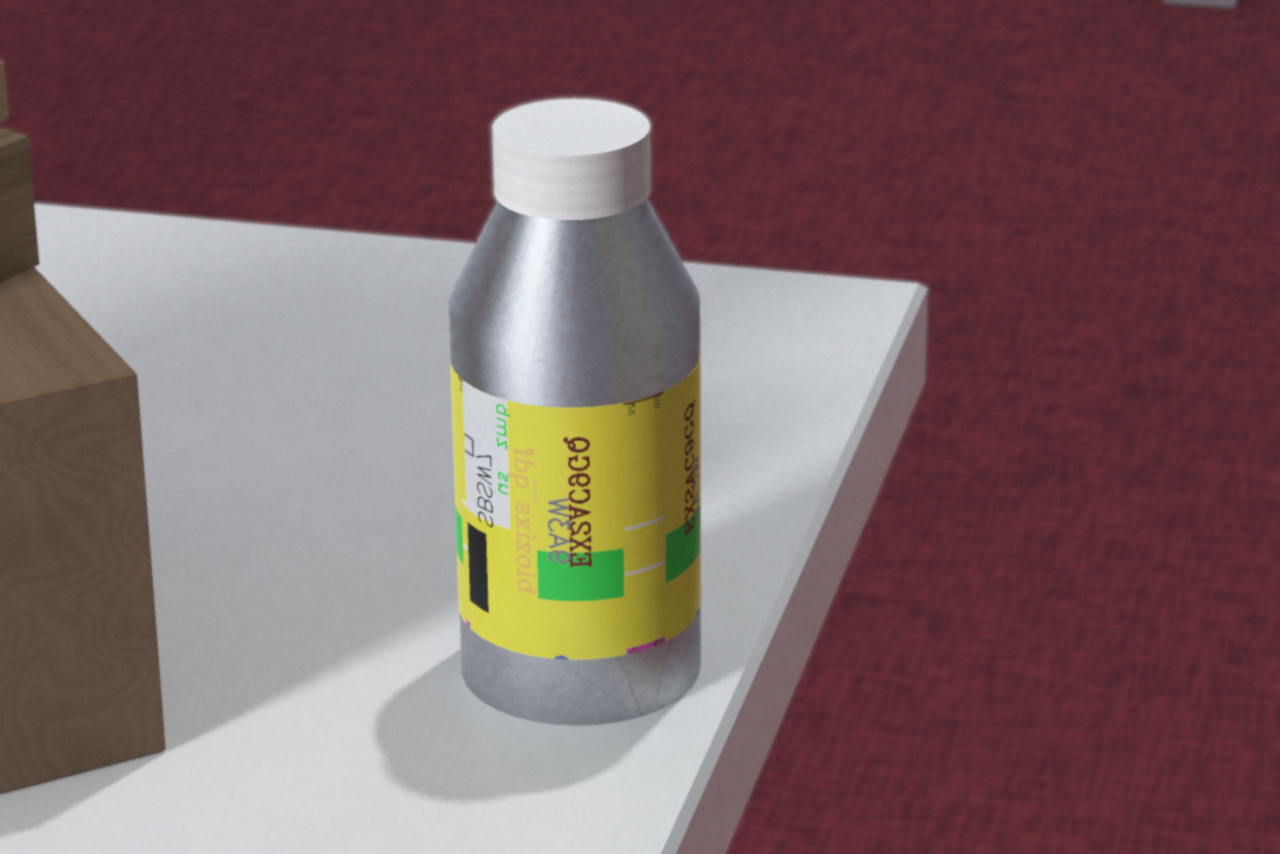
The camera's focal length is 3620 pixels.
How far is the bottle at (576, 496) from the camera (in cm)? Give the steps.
True size ≈ 12.3 cm
Endpoints: (570, 99), (581, 725)
Size in pixels = sqrt((581 - 570)^2 + (725 - 99)^2) = 626 px
Depth = focal length * true size / size in pixels = 3620 * 12.3 / 626 = 71.1 cm
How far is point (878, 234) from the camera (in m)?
2.925
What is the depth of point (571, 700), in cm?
71.4
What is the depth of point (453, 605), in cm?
76.2
